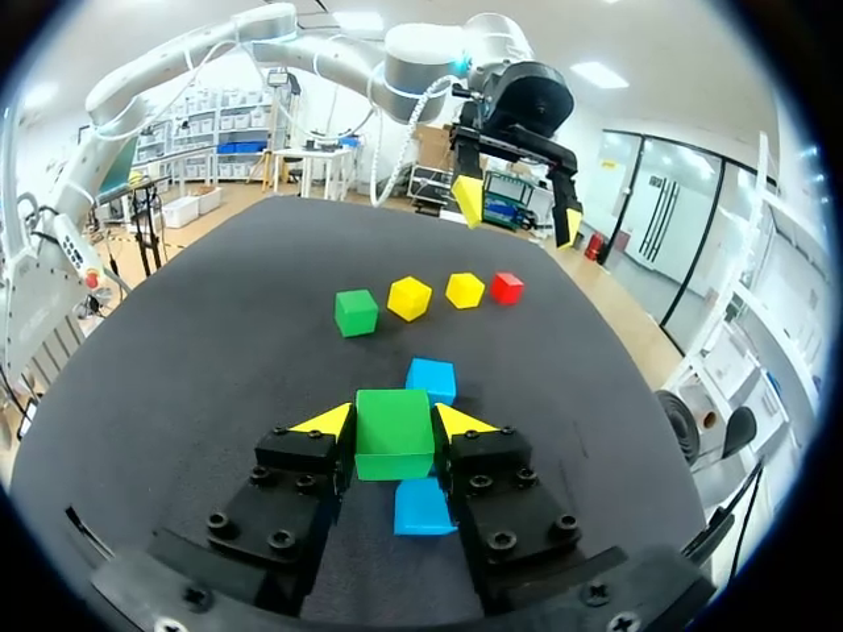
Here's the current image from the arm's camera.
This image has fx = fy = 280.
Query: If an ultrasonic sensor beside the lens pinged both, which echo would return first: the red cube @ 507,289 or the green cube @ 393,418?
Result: the green cube
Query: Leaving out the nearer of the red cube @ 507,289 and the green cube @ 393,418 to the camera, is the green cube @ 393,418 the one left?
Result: no
